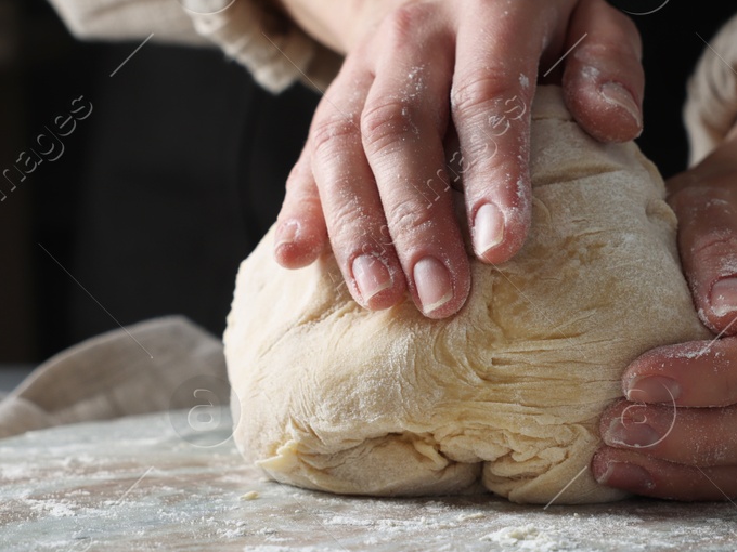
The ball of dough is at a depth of 85.8 cm.
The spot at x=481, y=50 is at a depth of 85.6 cm.
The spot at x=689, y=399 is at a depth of 83.8 cm.
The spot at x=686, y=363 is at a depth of 83.8 cm.
